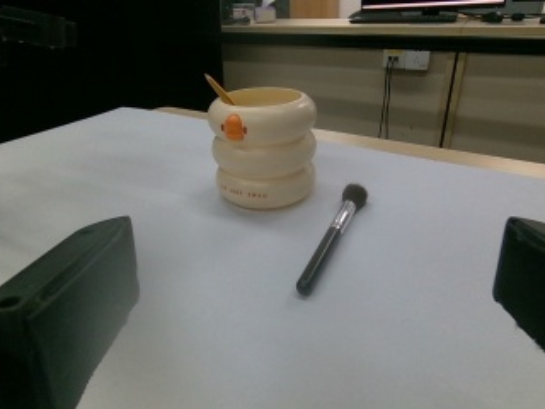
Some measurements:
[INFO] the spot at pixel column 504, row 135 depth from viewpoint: 55 in
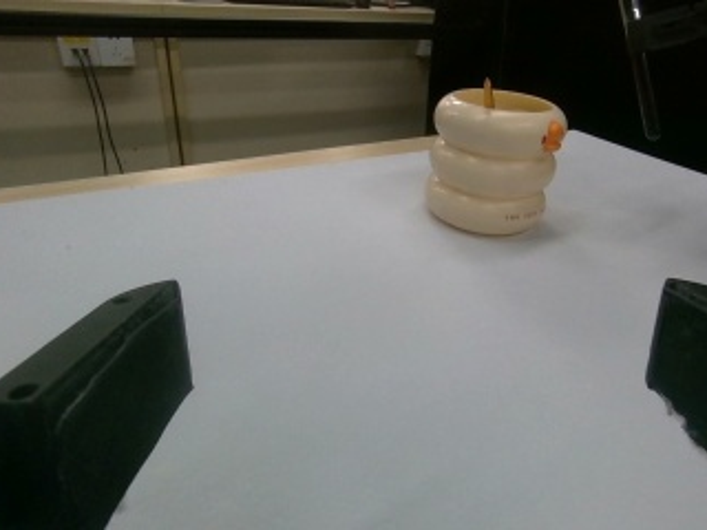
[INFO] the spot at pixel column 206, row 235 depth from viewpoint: 14 in
